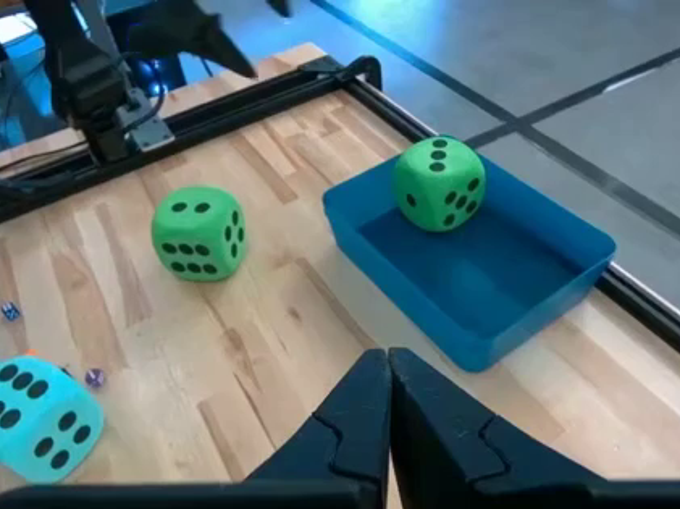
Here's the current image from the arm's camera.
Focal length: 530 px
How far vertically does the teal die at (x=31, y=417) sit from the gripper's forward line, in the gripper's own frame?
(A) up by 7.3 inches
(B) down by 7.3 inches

(B) down by 7.3 inches

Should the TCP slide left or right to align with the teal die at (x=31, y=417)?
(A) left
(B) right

(A) left

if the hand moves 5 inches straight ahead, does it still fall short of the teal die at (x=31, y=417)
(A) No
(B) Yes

(B) Yes

